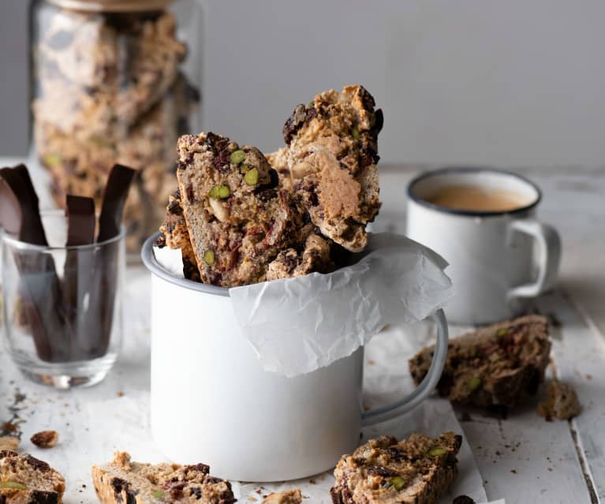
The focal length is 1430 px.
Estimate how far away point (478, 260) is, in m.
0.691
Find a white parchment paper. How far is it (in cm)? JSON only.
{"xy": [340, 305], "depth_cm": 52.7}
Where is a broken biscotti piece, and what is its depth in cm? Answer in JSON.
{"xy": [337, 162], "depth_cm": 52.2}
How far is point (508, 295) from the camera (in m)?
0.700
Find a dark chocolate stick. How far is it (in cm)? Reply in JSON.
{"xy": [107, 259], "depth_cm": 62.2}
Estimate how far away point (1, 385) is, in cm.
62.5
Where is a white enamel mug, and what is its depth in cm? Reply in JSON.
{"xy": [248, 395], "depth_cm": 53.9}
